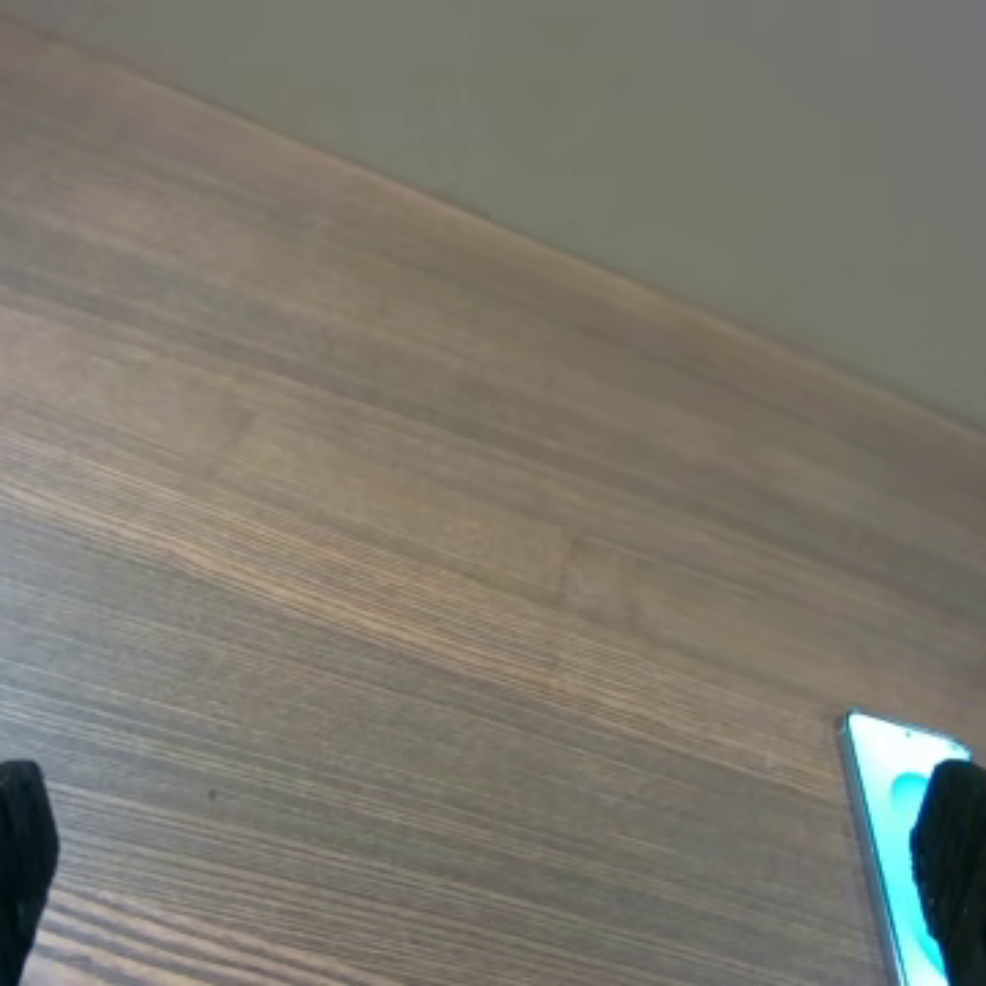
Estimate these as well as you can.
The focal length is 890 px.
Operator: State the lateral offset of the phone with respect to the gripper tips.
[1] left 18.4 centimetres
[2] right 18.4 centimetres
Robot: [2] right 18.4 centimetres
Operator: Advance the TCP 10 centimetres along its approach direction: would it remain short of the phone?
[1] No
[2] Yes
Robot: [2] Yes
